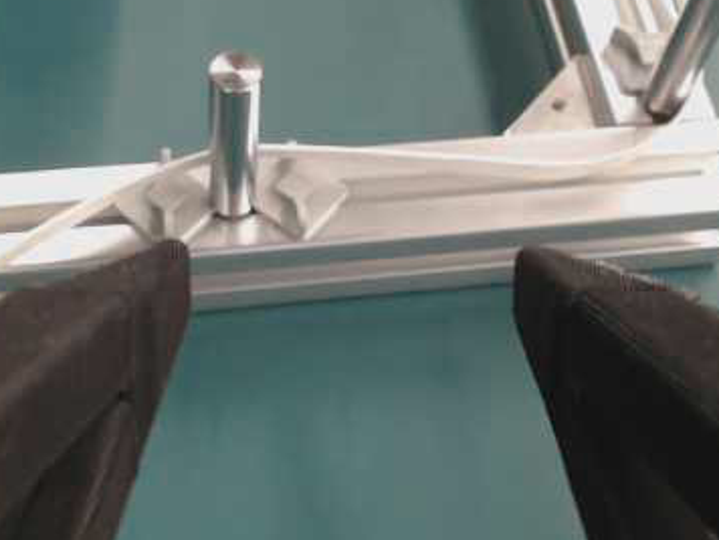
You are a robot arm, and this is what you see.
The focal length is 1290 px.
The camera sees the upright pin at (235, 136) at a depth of 30.2 cm.
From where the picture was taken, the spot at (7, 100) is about 37.8 cm away.
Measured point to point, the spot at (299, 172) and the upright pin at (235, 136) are 3.5 cm apart.
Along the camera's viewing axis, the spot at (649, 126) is 36.0 cm out.
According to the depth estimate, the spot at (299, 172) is 33.3 cm from the camera.
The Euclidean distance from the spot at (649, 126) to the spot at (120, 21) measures 16.5 cm.
